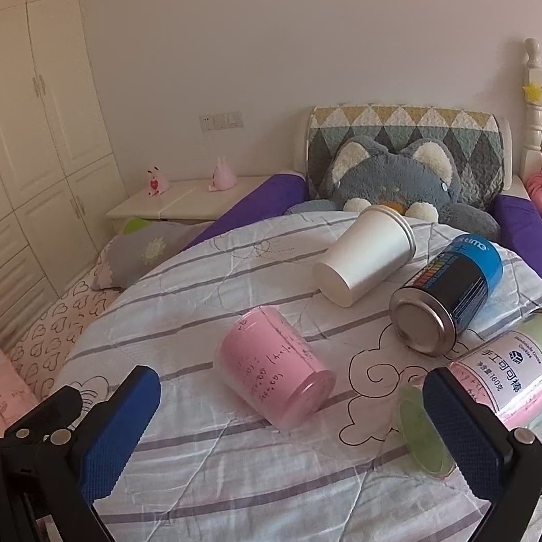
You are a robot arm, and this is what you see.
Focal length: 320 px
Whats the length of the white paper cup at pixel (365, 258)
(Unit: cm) Maybe 11.0 cm.
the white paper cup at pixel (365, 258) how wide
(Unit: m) About 0.059 m, judging by the image.
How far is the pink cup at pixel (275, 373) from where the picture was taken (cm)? Depth: 18.9 cm.
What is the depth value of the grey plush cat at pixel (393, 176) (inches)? I'd estimate 32.3 in.
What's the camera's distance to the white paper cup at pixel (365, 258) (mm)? 283 mm, roughly.
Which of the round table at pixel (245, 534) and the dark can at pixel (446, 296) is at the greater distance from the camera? the dark can
